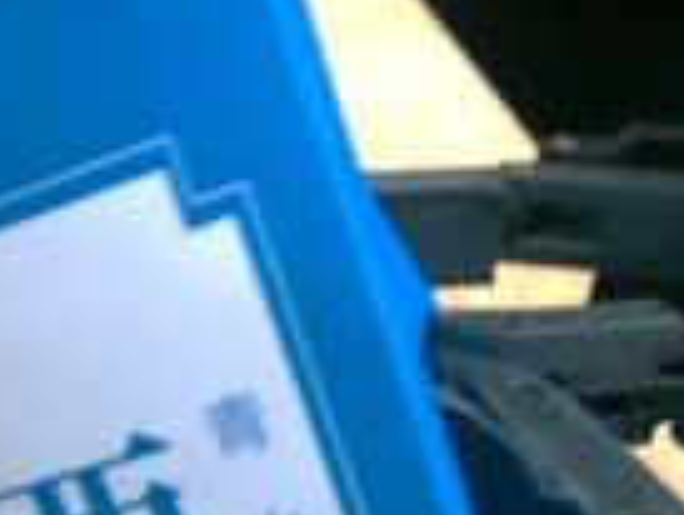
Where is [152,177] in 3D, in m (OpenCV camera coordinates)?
(-0.011, -0.004, 0.060)

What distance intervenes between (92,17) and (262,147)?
11mm

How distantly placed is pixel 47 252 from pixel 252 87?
0.58 inches

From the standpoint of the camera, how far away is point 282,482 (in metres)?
0.066

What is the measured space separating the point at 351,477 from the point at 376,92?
35.2 cm

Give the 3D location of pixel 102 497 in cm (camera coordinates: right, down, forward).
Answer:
(-1.5, 1.5, 6.5)

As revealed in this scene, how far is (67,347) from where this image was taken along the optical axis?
0.204ft

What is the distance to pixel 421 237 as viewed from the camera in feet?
0.746

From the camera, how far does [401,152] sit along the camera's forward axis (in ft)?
1.308

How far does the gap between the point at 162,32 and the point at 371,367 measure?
2.2 cm

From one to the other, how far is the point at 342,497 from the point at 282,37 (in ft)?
0.090

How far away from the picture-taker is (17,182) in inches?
2.34

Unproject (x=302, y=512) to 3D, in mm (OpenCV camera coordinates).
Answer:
(-3, 16, 66)

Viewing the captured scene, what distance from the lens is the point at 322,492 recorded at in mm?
66

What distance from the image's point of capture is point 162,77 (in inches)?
2.32

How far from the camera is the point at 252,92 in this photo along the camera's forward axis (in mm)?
60

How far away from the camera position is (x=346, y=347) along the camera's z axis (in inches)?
2.53
